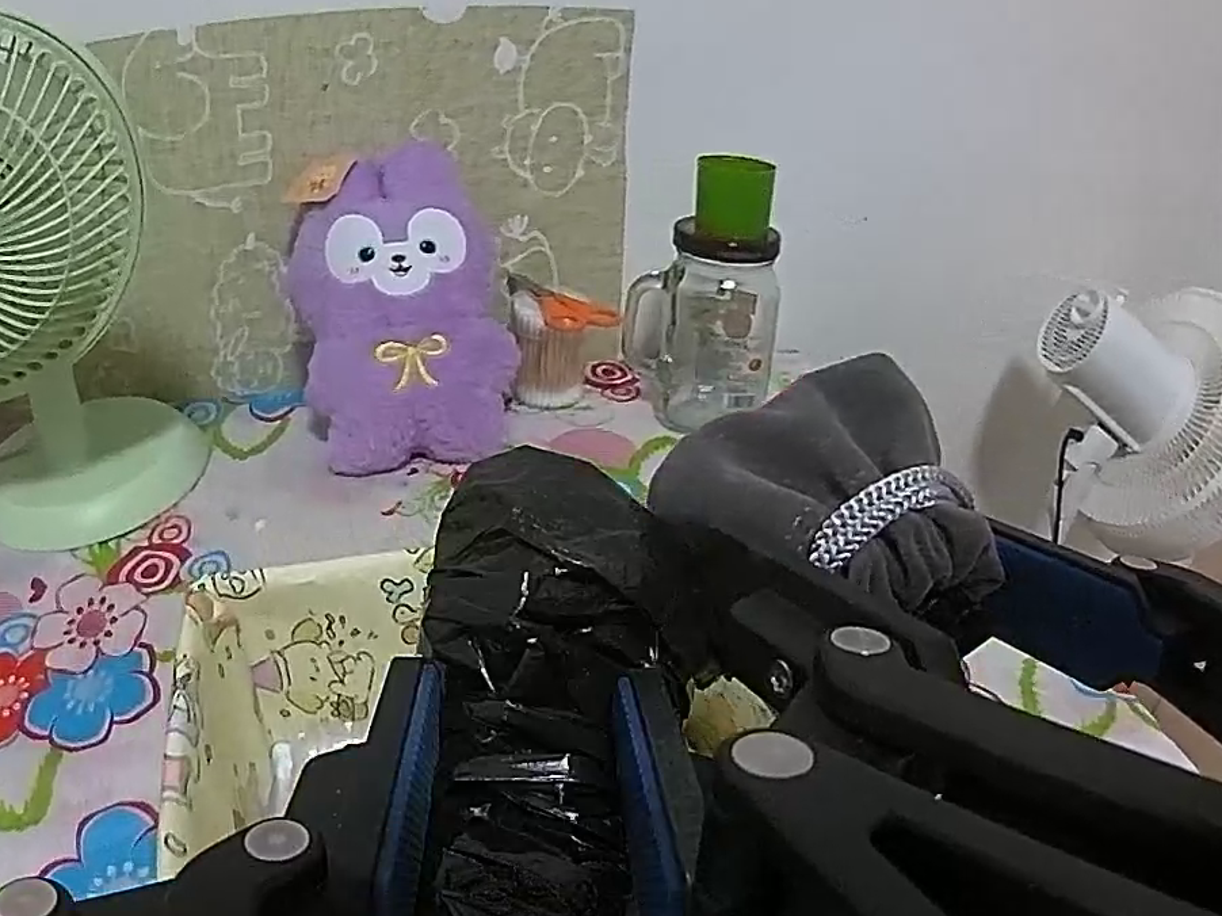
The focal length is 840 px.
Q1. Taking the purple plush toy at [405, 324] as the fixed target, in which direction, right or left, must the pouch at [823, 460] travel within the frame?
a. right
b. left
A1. b

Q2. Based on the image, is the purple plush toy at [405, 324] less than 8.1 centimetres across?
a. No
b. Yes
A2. a

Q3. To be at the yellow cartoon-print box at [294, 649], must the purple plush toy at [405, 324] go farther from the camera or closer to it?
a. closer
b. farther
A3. a

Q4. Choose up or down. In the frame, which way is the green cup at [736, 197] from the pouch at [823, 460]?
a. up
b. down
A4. a

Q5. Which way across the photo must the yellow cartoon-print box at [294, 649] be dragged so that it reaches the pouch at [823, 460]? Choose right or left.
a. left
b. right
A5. b

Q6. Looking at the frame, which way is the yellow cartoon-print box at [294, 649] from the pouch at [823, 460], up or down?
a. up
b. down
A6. b

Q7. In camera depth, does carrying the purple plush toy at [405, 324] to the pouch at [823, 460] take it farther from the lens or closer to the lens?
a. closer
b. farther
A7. a

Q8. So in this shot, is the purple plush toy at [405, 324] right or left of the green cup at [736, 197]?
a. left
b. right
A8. a

